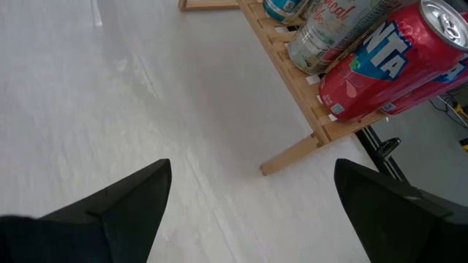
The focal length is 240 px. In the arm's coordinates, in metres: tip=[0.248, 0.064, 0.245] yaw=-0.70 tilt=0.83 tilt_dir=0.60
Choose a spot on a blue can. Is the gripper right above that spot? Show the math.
Blue can: pixel (283, 11)
Spot straight below the gripper: (189, 219)
Offset right in the image ≈ 0.077 m
Offset up in the image ≈ 0.232 m
Image right, in the arm's axes = (cos(yaw), sin(yaw)) = (cos(-0.70), sin(-0.70)) = (0.765, -0.644)
Image up, in the arm's axes = (-sin(yaw), cos(yaw)) = (0.644, 0.765)
Move = offset right × image right + offset up × image up = 0.077 × (0.765, -0.644) + 0.232 × (0.644, 0.765) = (0.208, 0.128) m
New position = tip + move = (0.248, 0.064) + (0.208, 0.128) = (0.456, 0.192) m
Distance to move = √(0.208² + 0.128²) = 0.244 m
Lined up (within 0.02 m)? 0.244 ≥ 0.02, so no
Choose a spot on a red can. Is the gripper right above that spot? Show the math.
Red can: pixel (450, 79)
Spot straight below the gripper: (189, 219)
Offset right in the image ≈ 0.222 m
Offset up in the image ≈ 0.117 m
Image right, in the arm's axes = (cos(yaw), sin(yaw)) = (cos(-0.70), sin(-0.70)) = (0.765, -0.644)
Image up, in the arm's axes = (-sin(yaw), cos(yaw)) = (0.644, 0.765)
Move = offset right × image right + offset up × image up = 0.222 × (0.765, -0.644) + 0.117 × (0.644, 0.765) = (0.245, -0.053) m
New position = tip + move = (0.248, 0.064) + (0.245, -0.053) = (0.493, 0.011) m
Distance to move = √(0.245² + (-0.053)²) = 0.251 m
Lined up (within 0.02 m)? 0.251 ≥ 0.02, so no
